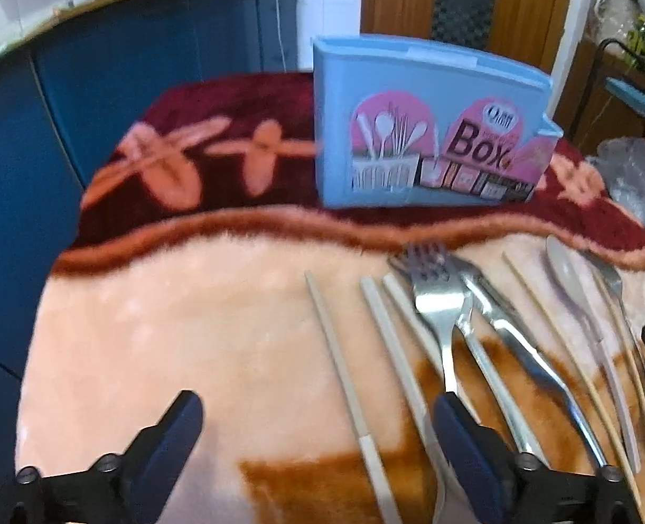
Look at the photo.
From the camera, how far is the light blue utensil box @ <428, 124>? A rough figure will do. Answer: about 7 inches
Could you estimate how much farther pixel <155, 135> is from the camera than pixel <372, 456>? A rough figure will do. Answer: about 7 inches
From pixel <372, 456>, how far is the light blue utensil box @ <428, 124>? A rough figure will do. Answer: about 7 inches
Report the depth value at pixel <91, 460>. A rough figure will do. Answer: about 4 inches
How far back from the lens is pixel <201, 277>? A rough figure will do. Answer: about 7 inches
